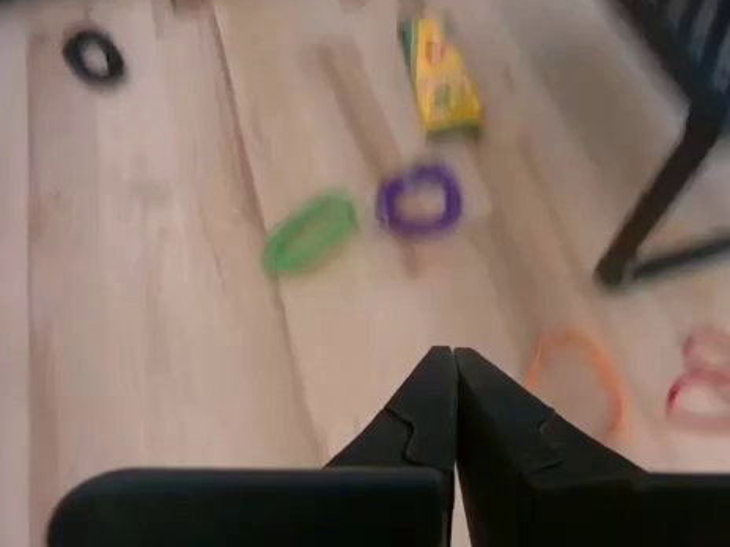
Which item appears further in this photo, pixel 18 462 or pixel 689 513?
pixel 18 462

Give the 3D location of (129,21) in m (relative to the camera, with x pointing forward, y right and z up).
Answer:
(0.404, -0.178, 0.192)

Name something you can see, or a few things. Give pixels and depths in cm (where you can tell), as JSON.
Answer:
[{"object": "black band", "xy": [95, 55]}, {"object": "green band", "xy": [309, 230]}, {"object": "purple band", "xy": [419, 195]}, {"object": "crayon box", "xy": [442, 76], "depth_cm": 33.2}]

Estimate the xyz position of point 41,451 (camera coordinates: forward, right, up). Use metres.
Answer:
(0.267, -0.161, -0.089)

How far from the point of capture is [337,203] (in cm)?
30.4

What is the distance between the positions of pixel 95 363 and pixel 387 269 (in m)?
0.166

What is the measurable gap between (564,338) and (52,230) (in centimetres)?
30.8

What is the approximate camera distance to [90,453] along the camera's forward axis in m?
0.264

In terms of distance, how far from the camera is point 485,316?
0.274 m

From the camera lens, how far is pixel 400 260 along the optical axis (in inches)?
11.58

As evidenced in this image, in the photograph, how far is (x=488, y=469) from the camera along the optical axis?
72 millimetres

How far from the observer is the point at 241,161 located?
0.336 m

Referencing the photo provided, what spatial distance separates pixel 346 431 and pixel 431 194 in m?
0.148

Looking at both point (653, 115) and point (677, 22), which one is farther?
point (653, 115)

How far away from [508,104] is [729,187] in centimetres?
14.8

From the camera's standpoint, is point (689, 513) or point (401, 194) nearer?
point (689, 513)

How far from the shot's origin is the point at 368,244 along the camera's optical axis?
0.987ft

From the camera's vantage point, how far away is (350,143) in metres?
0.335
